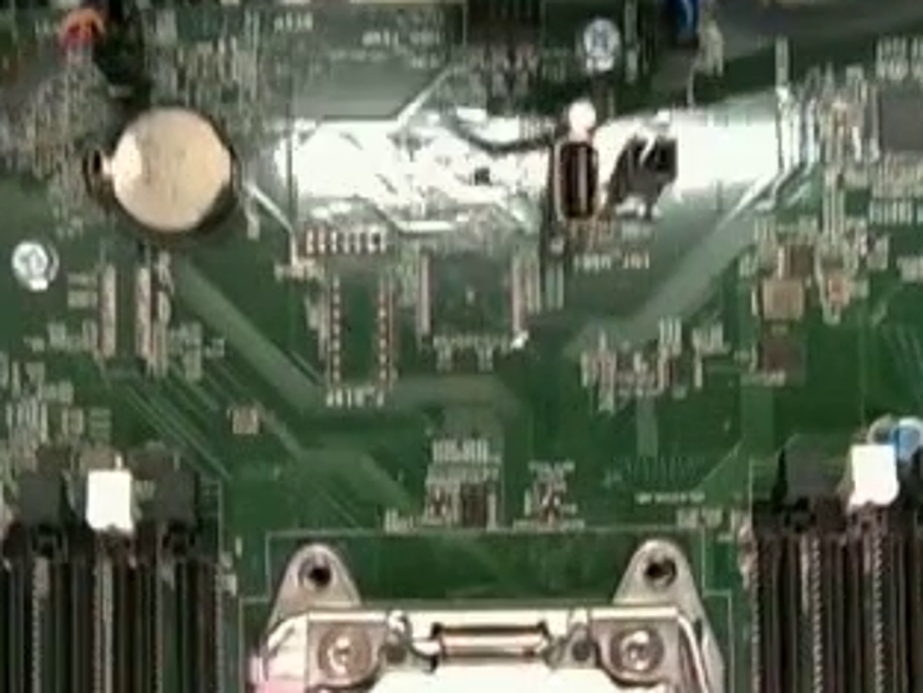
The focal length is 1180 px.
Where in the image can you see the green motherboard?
(659,364)
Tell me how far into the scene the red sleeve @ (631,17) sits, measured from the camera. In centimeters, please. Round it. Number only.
red sleeve not found
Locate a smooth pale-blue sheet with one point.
not in frame
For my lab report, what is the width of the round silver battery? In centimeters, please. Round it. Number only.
2
